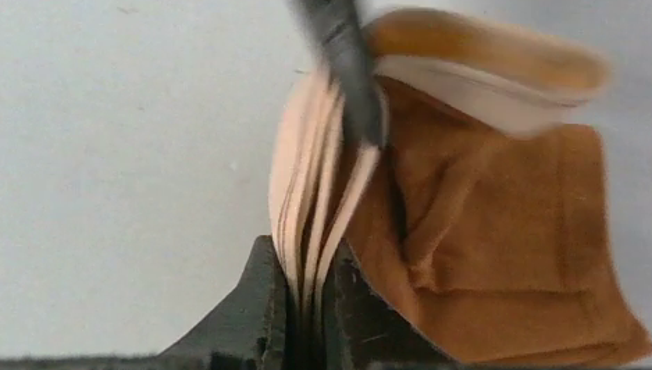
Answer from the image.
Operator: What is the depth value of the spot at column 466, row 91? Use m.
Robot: From the viewpoint of this photo, the spot at column 466, row 91 is 0.125 m away.
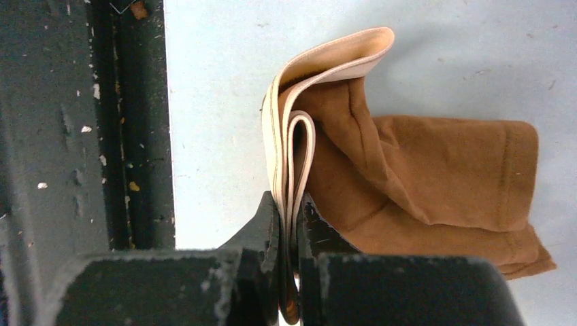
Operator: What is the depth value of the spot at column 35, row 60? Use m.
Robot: From the viewpoint of this photo, the spot at column 35, row 60 is 0.142 m away.
